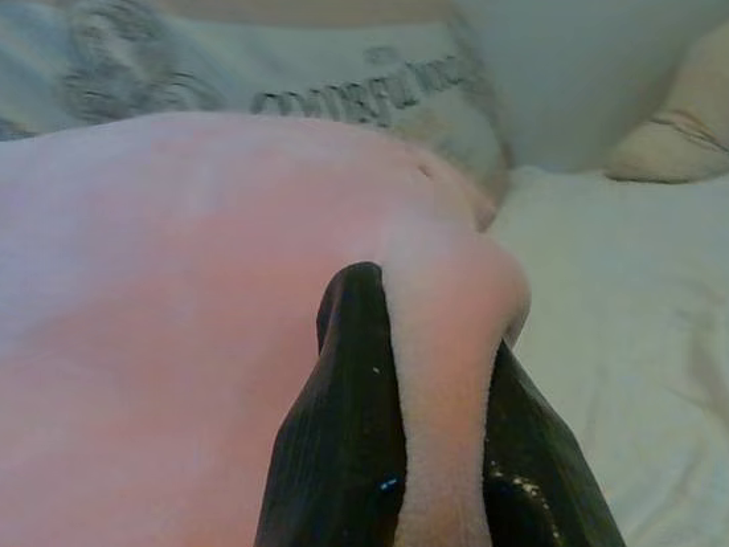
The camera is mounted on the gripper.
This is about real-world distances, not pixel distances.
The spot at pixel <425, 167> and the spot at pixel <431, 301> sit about 10.1 centimetres from each other.
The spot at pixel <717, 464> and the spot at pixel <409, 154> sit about 38.3 centimetres from each other.
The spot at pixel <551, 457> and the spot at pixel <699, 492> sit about 41.2 centimetres from each other.
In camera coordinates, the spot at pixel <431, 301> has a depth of 7.3 centimetres.
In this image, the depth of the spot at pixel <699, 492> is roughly 38.2 centimetres.
